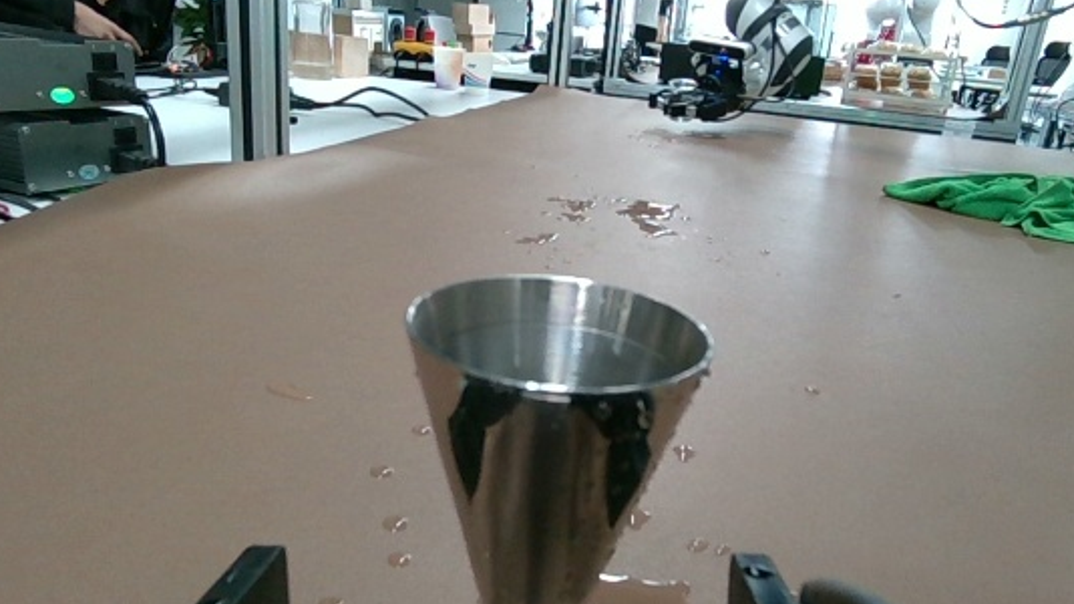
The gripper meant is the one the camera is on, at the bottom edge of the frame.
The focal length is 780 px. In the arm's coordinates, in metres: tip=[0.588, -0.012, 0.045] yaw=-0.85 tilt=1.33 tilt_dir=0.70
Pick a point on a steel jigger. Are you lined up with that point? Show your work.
Steel jigger: at (558, 492)
Where the gripper would land if lowered straight down: (508, 593)
Offset right in the image ≈ 0.008 m
Offset up in the image ≈ -0.043 m (as if seen from straight overhead; perspective puts the point's pixel above the landing spot)
Image right, in the arm's axes = (cos(yaw), sin(yaw)) = (cos(-0.85), sin(-0.85)) = (0.660, -0.751)
Image up, in the arm's axes = (-sin(yaw), cos(yaw)) = (0.751, 0.660)
Move = offset right × image right + offset up × image up = 0.008 × (0.660, -0.751) + (-0.043) × (0.751, 0.660) = (-0.027, -0.034) m
Goal = tip + move = (0.588, -0.012) + (-0.027, -0.034) = (0.561, -0.046) m
Length of the move = √((-0.027)² + (-0.034)²) = 0.043 m
Lined up (within 0.02 m)? 0.043 ≥ 0.02, so no
